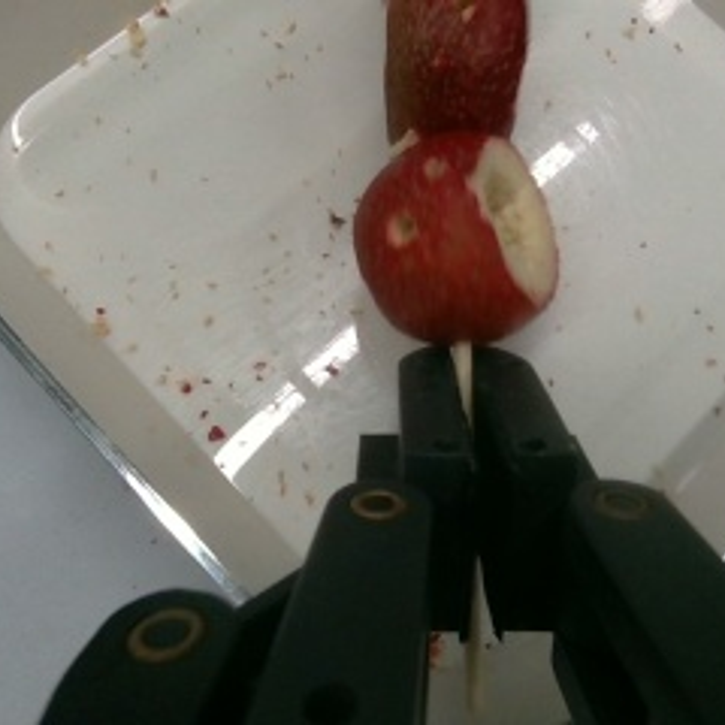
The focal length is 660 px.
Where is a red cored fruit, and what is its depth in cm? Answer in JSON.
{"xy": [454, 231], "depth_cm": 8.3}
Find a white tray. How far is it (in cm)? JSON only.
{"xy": [128, 167], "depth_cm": 12.1}
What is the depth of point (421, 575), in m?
0.060
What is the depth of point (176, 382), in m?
0.112
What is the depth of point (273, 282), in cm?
11.7
